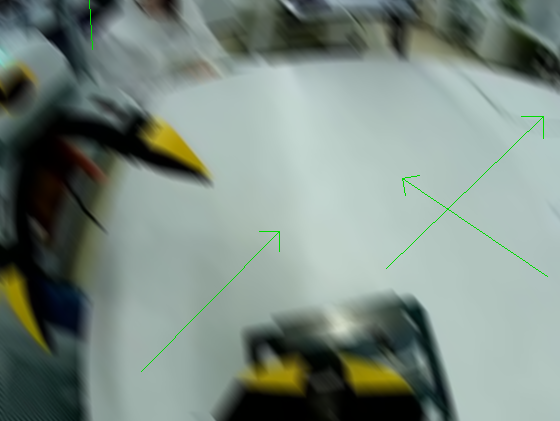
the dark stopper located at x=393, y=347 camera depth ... 11.5 cm
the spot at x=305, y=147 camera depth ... 31.1 cm
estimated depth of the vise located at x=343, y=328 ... 14.4 cm
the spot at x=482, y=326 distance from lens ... 16.1 cm
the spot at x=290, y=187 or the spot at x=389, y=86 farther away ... the spot at x=389, y=86
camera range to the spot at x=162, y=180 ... 31.2 cm
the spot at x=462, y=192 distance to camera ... 24.6 cm
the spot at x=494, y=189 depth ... 24.4 cm
